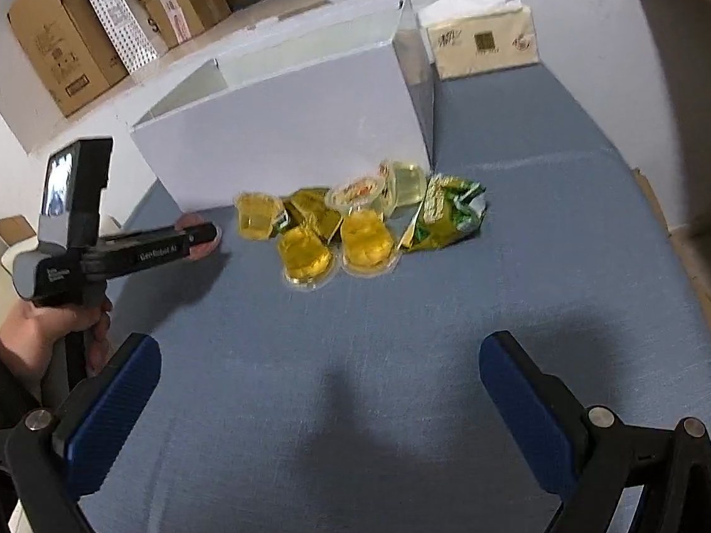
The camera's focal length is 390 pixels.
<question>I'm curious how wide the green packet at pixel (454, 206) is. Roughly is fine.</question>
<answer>4 centimetres.</answer>
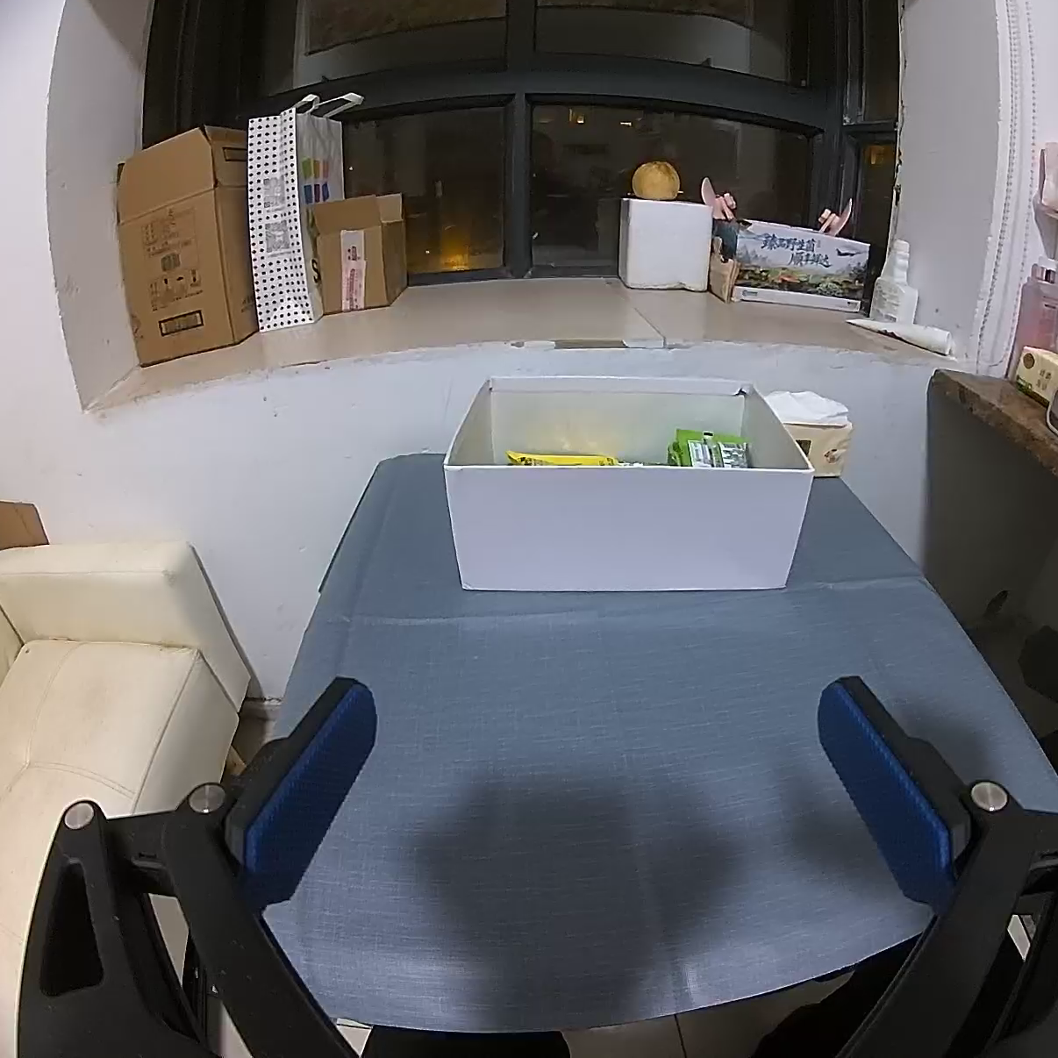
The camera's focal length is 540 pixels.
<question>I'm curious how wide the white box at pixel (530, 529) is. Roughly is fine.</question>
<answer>28 centimetres.</answer>
